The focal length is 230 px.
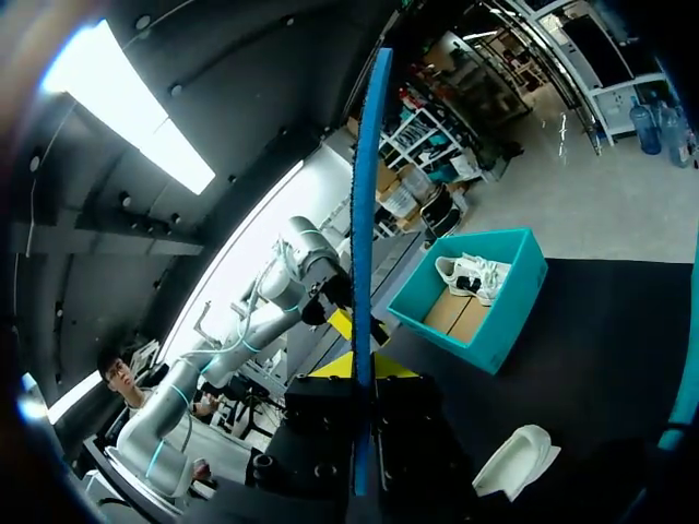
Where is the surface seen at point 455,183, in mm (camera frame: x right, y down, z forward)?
(1464, -1366, 3308)

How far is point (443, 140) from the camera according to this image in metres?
2.785

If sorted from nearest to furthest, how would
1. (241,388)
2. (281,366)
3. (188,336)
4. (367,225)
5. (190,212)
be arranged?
1. (367,225)
2. (241,388)
3. (281,366)
4. (190,212)
5. (188,336)

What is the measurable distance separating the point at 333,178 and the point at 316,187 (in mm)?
425

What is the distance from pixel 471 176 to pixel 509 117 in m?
2.429

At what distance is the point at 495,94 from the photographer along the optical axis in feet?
10.291

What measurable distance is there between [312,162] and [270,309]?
4.675m

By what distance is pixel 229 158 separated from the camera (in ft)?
10.688

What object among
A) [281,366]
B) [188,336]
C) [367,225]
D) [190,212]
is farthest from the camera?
[188,336]

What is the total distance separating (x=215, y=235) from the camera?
4.015 meters

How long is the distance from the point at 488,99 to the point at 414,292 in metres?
5.060

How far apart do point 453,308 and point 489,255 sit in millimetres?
191

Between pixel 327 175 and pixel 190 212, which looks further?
pixel 327 175

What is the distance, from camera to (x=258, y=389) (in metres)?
2.110

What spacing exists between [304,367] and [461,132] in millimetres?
3145

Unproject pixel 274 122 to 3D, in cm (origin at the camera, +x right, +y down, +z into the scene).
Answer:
(-173.5, -281.4, 352.0)

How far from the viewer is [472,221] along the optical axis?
2.460 meters

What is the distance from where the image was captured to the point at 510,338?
397 millimetres

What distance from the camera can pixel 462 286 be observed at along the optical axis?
602mm

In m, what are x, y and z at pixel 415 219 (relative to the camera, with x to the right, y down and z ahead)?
(0.628, -0.606, 2.754)

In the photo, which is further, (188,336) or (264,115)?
(188,336)

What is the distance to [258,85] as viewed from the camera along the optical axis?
7.322 ft

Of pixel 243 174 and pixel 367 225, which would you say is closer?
pixel 367 225
